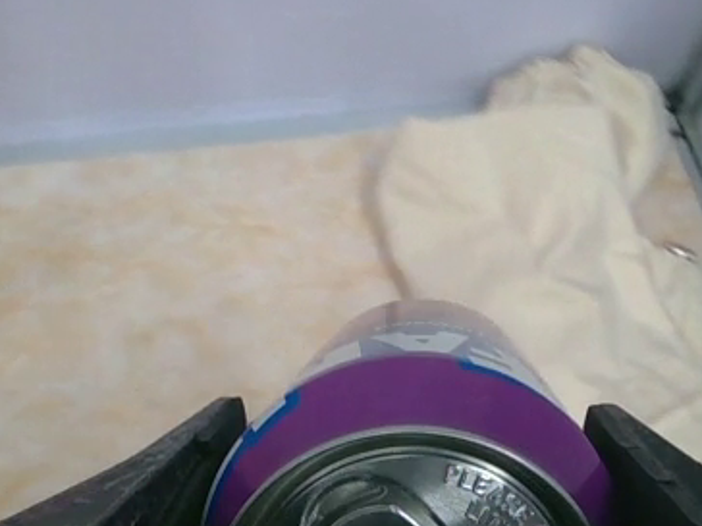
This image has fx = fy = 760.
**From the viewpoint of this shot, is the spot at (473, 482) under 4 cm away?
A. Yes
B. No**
B

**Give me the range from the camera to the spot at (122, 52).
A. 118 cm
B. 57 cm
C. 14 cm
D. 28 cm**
B

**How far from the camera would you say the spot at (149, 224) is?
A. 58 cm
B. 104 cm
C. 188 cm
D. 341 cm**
A

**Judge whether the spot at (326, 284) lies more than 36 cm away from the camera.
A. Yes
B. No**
A

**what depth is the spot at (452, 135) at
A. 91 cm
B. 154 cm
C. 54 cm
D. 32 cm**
C

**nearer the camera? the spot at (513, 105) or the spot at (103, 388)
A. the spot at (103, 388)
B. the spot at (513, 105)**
A

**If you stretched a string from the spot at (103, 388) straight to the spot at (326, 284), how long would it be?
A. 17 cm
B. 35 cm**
A

